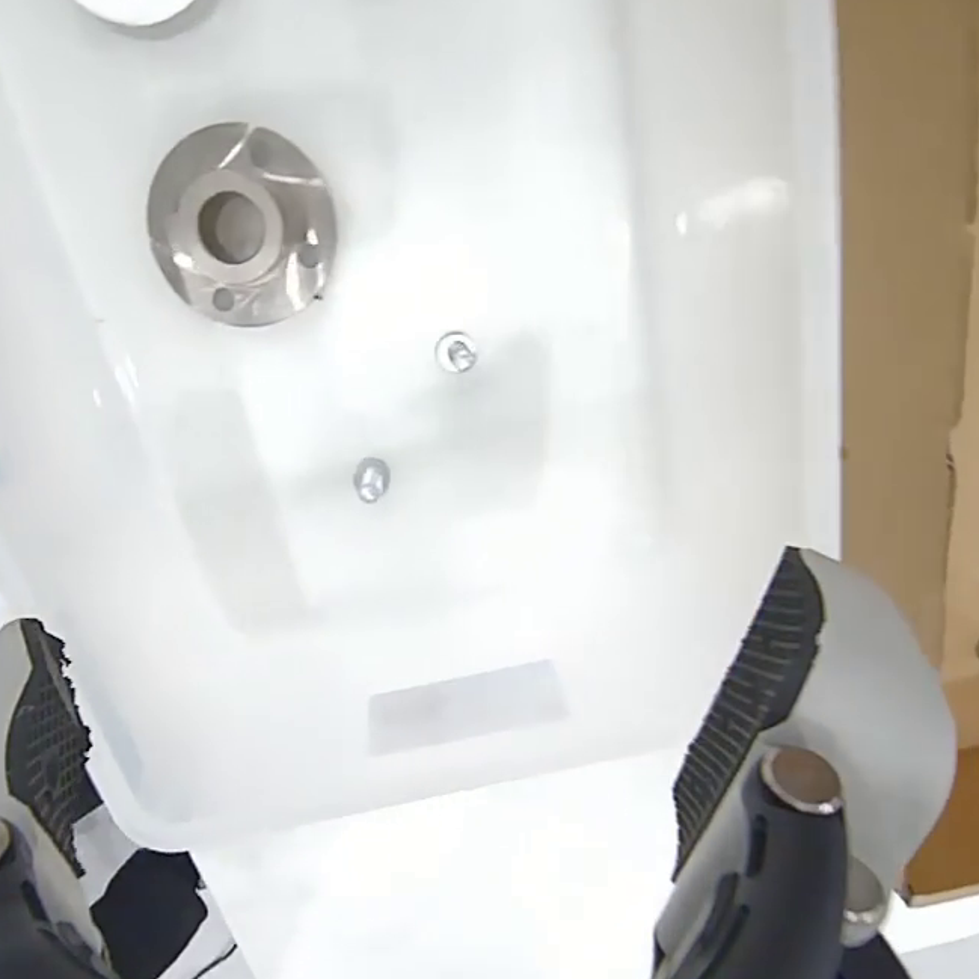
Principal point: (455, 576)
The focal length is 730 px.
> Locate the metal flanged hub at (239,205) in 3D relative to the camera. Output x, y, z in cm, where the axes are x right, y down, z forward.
(-5.1, -10.7, 20.2)
